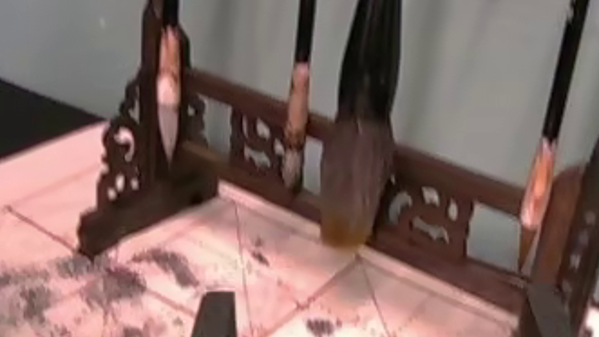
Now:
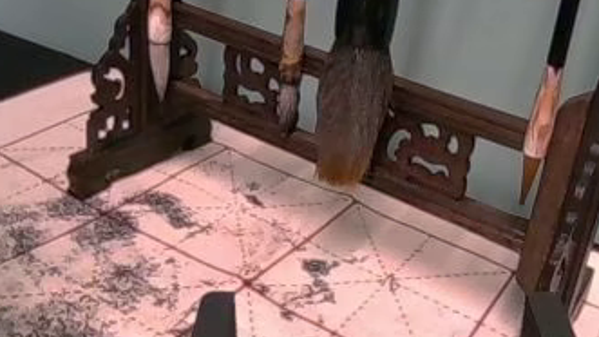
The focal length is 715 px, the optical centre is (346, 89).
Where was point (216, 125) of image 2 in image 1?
[222, 182]
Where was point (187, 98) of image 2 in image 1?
[194, 159]
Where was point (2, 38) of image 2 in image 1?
[14, 92]
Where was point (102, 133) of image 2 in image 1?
[111, 192]
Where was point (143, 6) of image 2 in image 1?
[153, 70]
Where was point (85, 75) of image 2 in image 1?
[96, 132]
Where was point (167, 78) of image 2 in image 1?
[175, 140]
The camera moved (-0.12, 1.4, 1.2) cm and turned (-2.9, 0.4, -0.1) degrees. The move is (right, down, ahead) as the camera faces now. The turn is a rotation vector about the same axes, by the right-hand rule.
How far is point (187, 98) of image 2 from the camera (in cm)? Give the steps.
Match in image 1: (194, 159)
Lens distortion: small
Without the rotation = (194, 159) rotated by (2.9, -0.4, 0.1) degrees = (189, 122)
Shift in y = 122 - 98 = 24 px
Pixels from centre = 122 - 89 = 33 px
Depth = (focal length * move down - pixels from centre * move ahead) / shift = (715 * 1.4 - 33 * 1.2) / 24 = (1001 - 39.6) / 24 = 961.4 / 24 = 40.1 cm
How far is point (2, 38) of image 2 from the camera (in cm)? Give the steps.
Match in image 1: (14, 92)
Lens distortion: small
Without the rotation = (14, 92) rotated by (2.9, -0.4, 0.1) degrees = (8, 55)
Shift in y = 55 - 38 = 17 px
Pixels from centre = 55 - 89 = -34 px
Depth = (focal length * move down - pixels from centre * move ahead) / shift = (715 * 1.4 - (-34) * 1.2) / 17 = (1001 - (-40.8)) / 17 = 1041.8 / 17 = 61.3 cm
